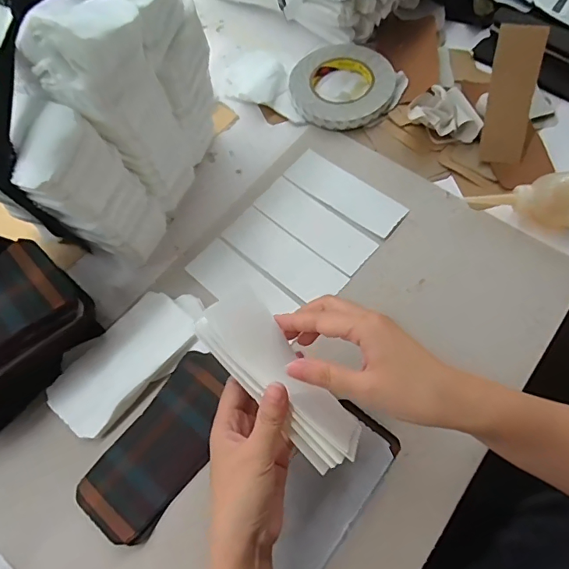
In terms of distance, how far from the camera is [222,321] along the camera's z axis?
0.349 metres

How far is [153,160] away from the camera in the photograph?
44.9cm

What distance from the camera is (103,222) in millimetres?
424

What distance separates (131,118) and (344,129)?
0.277m

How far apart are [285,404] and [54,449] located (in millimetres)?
235

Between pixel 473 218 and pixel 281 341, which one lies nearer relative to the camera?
pixel 281 341

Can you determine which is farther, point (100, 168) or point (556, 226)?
point (556, 226)

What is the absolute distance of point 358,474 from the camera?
15.50 inches

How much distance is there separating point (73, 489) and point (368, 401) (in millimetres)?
278

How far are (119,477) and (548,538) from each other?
17.52 inches

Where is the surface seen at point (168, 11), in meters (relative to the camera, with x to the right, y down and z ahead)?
(-0.101, -0.238, 0.399)

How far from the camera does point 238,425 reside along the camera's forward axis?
0.348 metres

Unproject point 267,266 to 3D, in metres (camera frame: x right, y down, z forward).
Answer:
(-0.018, -0.020, 0.494)

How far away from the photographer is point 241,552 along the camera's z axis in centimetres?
30.0

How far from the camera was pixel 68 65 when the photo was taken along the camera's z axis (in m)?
0.332

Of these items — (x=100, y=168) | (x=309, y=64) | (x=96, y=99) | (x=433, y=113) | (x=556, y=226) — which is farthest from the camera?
(x=309, y=64)

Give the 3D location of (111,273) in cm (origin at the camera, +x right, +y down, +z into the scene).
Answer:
(-19.0, -1.2, 50.3)

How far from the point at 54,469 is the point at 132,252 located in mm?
216

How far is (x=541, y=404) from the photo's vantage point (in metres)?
0.315

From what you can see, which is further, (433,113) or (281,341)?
(433,113)

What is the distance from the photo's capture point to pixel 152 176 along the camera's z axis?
464mm

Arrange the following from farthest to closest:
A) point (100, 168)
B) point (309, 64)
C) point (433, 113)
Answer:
point (309, 64), point (433, 113), point (100, 168)

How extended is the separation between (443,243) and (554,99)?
0.271m
